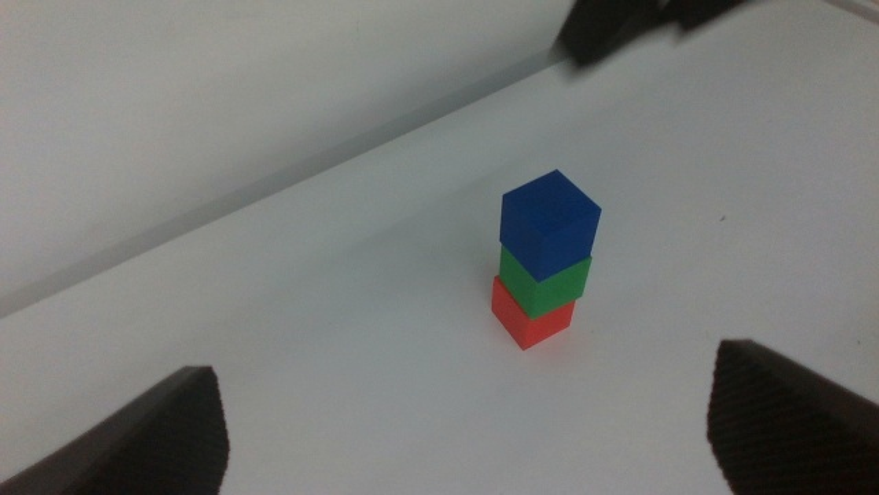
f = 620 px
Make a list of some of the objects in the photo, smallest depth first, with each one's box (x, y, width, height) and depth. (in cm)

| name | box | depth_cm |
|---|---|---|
| blue cube | [500, 170, 102, 112] | 41.5 |
| green cube | [500, 246, 92, 73] | 46.5 |
| red cube | [492, 276, 83, 73] | 50.0 |

